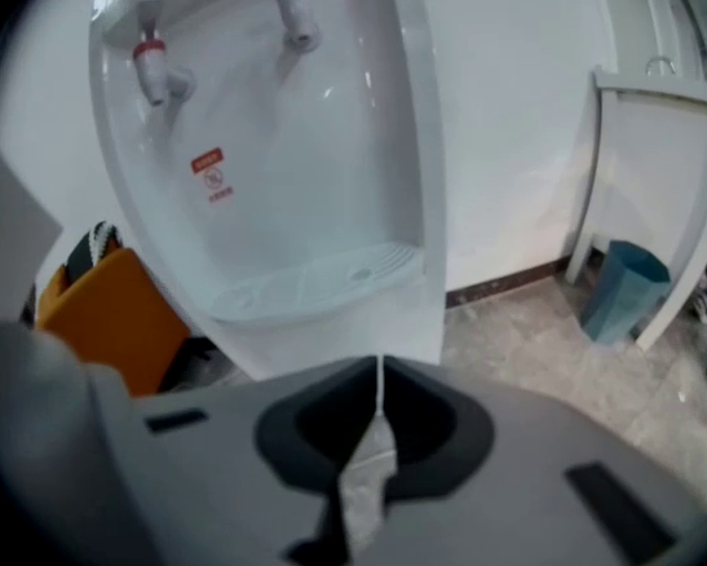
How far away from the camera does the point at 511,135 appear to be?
299 mm

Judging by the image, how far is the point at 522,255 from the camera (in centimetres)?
52.4

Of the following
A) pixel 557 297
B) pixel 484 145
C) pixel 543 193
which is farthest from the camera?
pixel 557 297

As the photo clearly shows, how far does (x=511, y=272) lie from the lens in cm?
56.6

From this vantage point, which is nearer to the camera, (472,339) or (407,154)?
(407,154)

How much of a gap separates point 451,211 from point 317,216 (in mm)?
395

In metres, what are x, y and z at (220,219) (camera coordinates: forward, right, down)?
(0.165, -0.129, -0.058)

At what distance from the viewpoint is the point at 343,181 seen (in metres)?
0.159

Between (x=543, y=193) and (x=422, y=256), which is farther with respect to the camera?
(x=543, y=193)

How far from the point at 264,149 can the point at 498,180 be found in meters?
0.524

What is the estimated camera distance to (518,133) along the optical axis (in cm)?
29.4

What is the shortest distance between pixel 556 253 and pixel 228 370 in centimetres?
136.6

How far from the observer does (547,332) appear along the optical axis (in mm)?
460

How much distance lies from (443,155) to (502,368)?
0.594m

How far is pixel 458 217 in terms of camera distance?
17.32 inches

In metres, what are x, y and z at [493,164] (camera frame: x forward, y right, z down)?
(0.350, 0.336, -0.285)

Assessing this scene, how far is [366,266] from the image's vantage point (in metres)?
0.180

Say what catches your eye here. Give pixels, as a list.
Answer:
- blue bin (623, 286)
